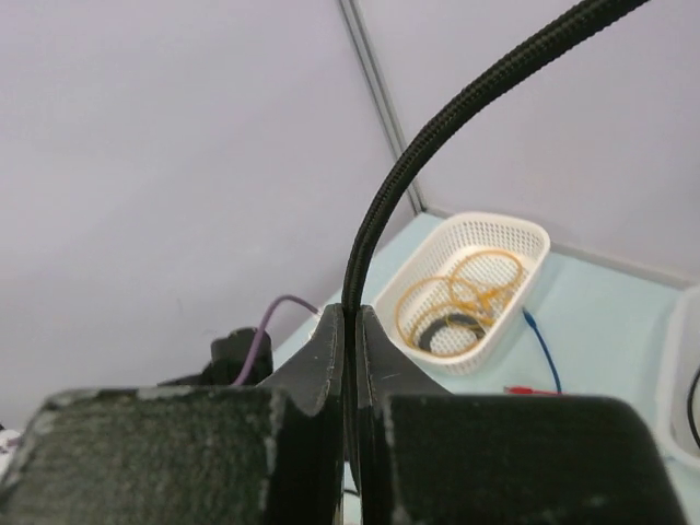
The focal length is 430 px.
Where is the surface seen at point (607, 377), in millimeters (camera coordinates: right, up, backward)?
(385, -172, -645)

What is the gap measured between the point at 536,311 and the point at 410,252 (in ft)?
1.117

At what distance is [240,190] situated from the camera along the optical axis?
835 millimetres

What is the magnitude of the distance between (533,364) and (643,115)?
40.6cm

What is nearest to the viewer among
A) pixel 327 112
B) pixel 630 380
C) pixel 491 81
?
pixel 491 81

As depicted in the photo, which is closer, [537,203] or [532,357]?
[532,357]

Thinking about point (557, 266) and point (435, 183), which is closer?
point (557, 266)

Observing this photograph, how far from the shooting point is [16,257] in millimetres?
644

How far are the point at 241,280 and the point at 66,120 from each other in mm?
414

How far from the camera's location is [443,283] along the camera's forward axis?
0.900 meters

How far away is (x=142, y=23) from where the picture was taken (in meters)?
0.647

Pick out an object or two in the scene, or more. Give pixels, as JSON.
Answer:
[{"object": "black cable", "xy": [407, 151]}]

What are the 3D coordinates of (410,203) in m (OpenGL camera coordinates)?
(0.148, 0.162, -1.137)

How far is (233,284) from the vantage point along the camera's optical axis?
0.893 metres

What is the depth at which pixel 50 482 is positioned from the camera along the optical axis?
3.0 cm

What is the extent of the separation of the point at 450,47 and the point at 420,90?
0.419 feet

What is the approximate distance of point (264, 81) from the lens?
0.792 m

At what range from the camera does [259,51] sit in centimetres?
77.1
